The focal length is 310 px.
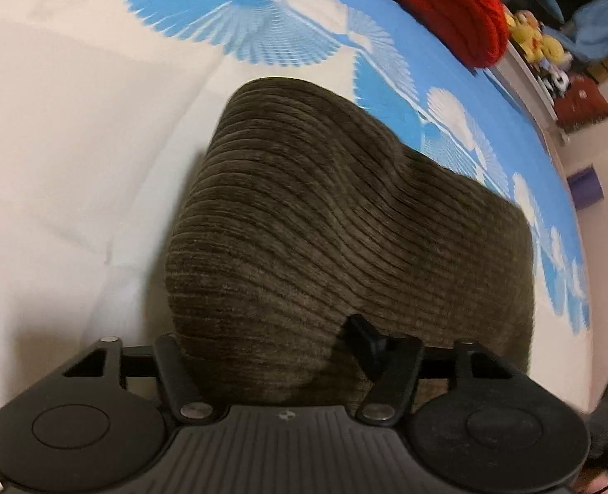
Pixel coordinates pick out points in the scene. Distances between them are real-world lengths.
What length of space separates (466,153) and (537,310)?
1.075 ft

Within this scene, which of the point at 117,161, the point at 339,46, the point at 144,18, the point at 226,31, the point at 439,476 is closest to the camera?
the point at 439,476

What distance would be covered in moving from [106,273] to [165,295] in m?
0.035

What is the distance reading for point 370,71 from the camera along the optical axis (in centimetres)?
33.3

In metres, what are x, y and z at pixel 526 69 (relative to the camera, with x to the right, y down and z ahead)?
(0.999, -0.781, 0.928)

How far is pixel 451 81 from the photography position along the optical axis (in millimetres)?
507

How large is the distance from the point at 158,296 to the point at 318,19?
373 mm

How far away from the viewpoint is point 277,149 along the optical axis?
0.123 m

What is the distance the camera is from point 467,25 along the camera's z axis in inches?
20.50

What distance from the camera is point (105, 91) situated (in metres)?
0.157

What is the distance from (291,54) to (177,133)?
160 millimetres

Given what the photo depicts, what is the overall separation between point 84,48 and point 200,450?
0.857ft

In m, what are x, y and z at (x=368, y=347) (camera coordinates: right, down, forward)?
(0.023, 0.035, 0.103)

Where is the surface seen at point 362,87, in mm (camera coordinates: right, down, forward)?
(66, -178, 309)

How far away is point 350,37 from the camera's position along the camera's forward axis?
339 millimetres

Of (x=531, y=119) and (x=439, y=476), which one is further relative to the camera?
(x=531, y=119)

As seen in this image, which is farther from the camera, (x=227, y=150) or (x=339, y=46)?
(x=339, y=46)

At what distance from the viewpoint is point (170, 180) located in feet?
0.559

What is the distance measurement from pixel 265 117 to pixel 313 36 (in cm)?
25.2

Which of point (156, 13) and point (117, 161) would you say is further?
point (156, 13)

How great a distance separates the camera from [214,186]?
0.382 ft

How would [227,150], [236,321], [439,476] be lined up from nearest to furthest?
1. [439,476]
2. [236,321]
3. [227,150]

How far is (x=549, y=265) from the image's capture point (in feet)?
1.860
